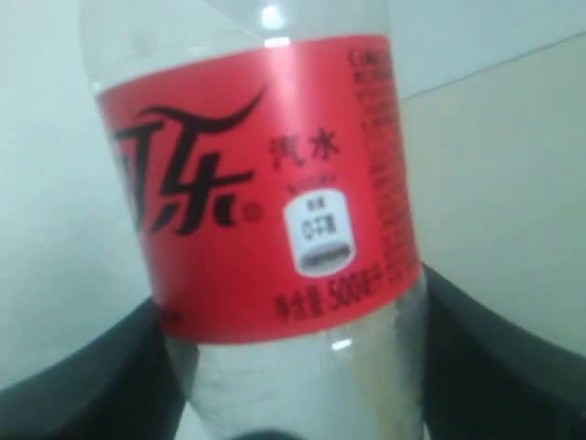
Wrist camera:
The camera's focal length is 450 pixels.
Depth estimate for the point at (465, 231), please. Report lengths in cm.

52.7cm

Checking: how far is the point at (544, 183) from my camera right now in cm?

47.5cm

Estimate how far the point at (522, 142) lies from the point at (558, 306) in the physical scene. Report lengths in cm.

18.2cm

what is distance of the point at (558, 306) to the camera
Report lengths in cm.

42.9cm

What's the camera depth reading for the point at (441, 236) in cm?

54.9cm

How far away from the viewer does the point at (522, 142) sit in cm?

50.8cm

